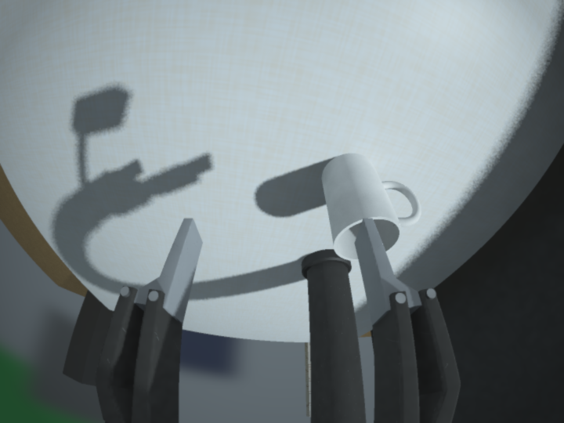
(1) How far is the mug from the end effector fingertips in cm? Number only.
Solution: 10.7
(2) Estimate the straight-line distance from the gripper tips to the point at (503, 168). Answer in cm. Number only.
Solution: 38.0
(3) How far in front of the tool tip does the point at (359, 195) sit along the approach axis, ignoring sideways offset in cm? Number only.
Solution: 7.7
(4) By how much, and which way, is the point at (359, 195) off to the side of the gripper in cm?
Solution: 7.1 to the right
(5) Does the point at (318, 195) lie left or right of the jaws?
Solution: right
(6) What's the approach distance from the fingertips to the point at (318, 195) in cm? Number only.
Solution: 14.8
